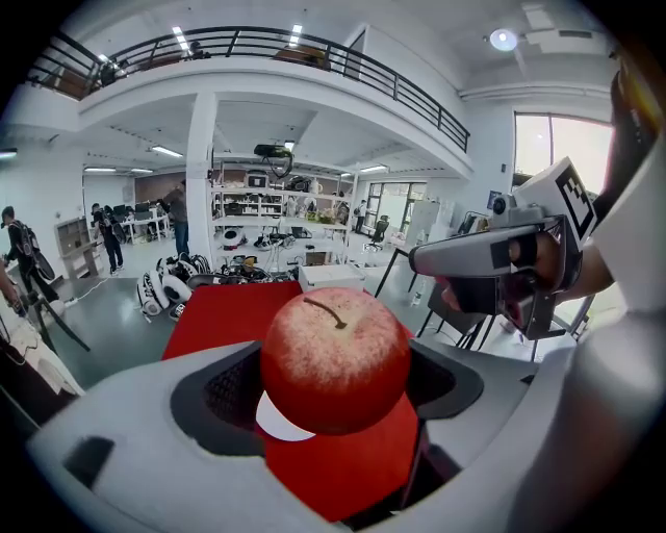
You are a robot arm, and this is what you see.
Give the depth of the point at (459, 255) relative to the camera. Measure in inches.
Roughly 3.8 inches
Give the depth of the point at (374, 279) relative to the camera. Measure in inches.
Roughly 106.9 inches
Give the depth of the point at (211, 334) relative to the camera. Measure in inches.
Roughly 13.7 inches
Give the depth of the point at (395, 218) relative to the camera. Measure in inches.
Roughly 215.1 inches
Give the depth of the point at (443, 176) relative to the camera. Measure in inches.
Roughly 141.4 inches
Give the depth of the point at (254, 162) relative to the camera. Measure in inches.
Roughly 79.0 inches
